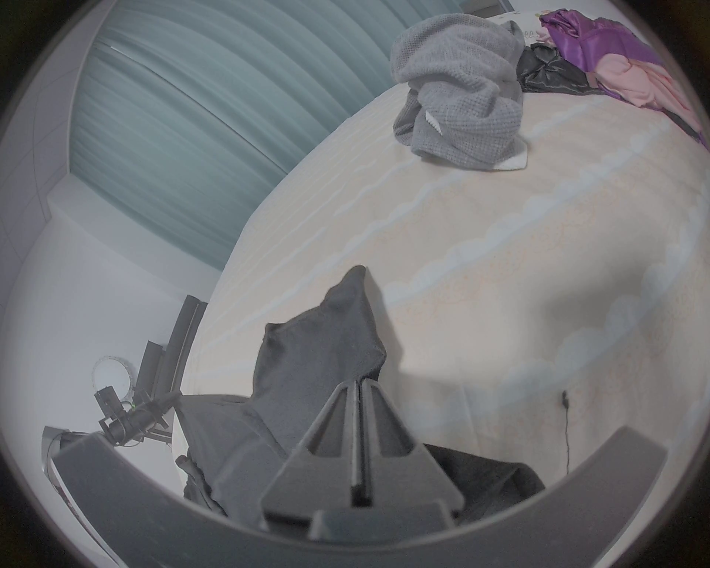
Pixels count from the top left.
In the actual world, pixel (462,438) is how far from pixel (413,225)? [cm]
It comes to 14.3 centimeters.
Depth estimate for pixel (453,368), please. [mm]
Depth: 85 millimeters.
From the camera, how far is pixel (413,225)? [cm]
Close to 14.7 centimeters.
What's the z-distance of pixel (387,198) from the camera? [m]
0.187 meters or so.
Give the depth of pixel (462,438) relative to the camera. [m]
Pixel (462,438) sits about 0.066 meters away.
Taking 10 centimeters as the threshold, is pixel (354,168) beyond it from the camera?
Yes
